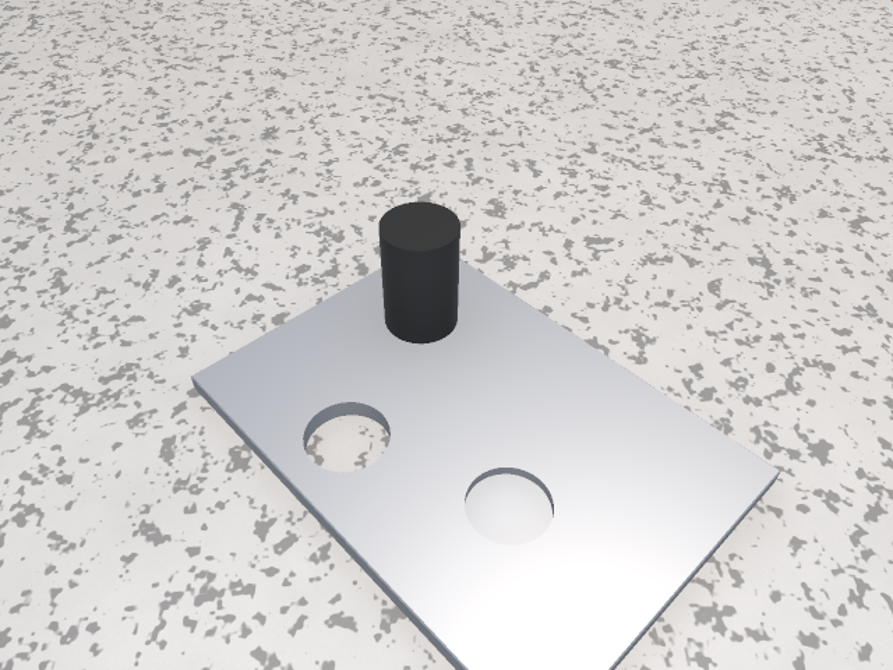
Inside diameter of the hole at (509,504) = 0.031 metres
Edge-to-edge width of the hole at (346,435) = 0.033 metres
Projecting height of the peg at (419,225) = 0.050 metres
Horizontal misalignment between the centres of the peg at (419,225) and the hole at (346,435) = 0.070 metres
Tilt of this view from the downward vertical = 45 degrees
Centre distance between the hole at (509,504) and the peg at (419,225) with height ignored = 0.099 metres
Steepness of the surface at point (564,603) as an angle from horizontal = 0 degrees
